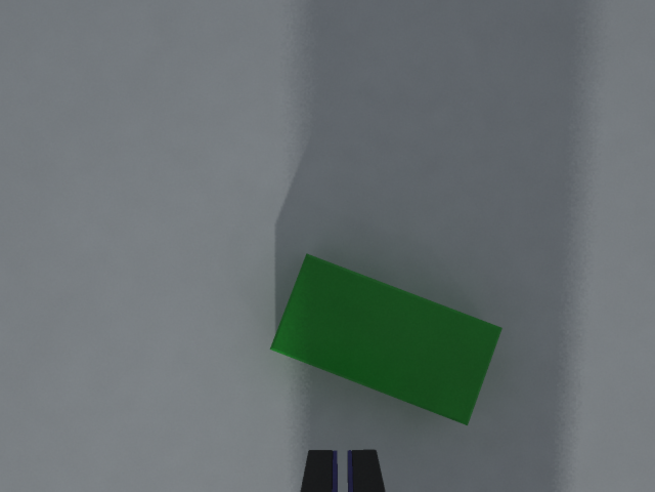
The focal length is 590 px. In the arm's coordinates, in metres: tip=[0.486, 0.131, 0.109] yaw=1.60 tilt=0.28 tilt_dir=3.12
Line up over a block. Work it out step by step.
Block: pixel (386, 338)
Spot straight below the gripper: (337, 382)
Gap right in the image ~ 0.019 m
Gap up in the image ~ 0.019 m
Image right, in the arm's axes = (cos(yaw), sin(yaw)) = (cos(1.60), sin(1.60)) = (-0.029, 1.000)
Image up, in the arm's axes = (-sin(yaw), cos(yaw)) = (-1.000, -0.029)
Move = gap right * image right + gap up * image up = 0.019 * (-0.029, 1.000) + 0.019 * (-1.000, -0.029) = (-0.020, 0.018) m
New position = tip + move = (0.486, 0.131) + (-0.020, 0.018) = (0.466, 0.149) m
Distance to move = sqrt((-0.020)**2 + 0.018**2) = 0.027 m
Lined up already (within 0.02 m)? 0.027 >= 0.02, so no
